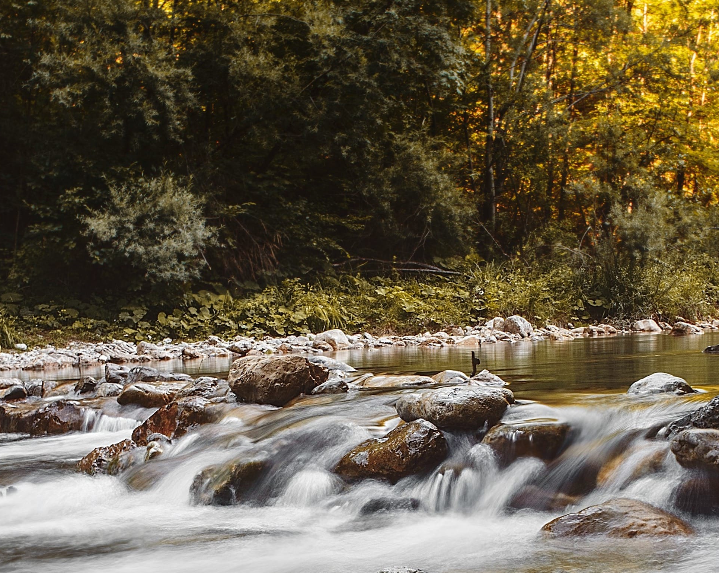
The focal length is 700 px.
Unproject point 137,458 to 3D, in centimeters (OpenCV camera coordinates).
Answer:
(-139, 108, 441)

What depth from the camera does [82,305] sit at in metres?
13.4

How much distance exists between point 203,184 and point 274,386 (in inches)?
392

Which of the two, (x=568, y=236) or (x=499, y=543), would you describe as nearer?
(x=499, y=543)

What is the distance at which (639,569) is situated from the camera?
7.75ft

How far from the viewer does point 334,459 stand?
389 cm

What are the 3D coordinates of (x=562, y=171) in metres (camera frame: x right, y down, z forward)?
(5.52, -3.13, 19.12)

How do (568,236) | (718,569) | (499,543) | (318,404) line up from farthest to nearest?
(568,236)
(318,404)
(499,543)
(718,569)

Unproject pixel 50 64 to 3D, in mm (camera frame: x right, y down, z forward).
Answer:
(-5470, -3931, 12478)

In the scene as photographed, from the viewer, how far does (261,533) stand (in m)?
3.20

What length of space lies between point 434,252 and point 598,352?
343 inches

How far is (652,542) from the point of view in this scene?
8.52 feet

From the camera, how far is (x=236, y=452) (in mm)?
4172

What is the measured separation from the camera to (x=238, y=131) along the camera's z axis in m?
15.5

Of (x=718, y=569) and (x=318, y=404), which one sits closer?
(x=718, y=569)

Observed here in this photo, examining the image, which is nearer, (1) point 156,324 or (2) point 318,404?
(2) point 318,404

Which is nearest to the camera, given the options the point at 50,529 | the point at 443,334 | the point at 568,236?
the point at 50,529

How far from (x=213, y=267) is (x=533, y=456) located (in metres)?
11.9

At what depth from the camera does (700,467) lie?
286cm

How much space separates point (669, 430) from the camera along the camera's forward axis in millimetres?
3284

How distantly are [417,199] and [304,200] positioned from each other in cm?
256

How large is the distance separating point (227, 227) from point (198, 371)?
6.94m

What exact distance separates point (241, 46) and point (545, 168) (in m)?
8.91
